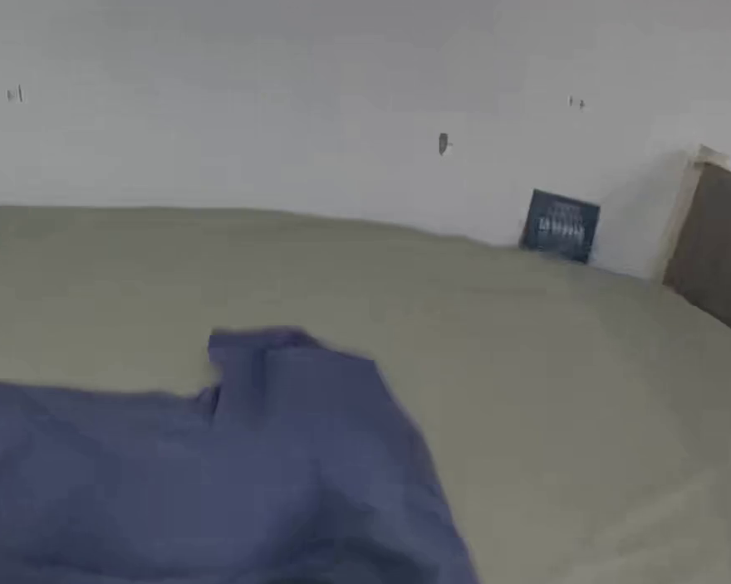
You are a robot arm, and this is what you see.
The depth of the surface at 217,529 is 28.5 centimetres.
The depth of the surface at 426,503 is 32.8 centimetres.
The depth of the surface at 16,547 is 23.1 centimetres.
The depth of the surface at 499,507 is 35.4 centimetres.
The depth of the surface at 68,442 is 32.0 centimetres.
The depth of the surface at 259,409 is 38.9 centimetres.
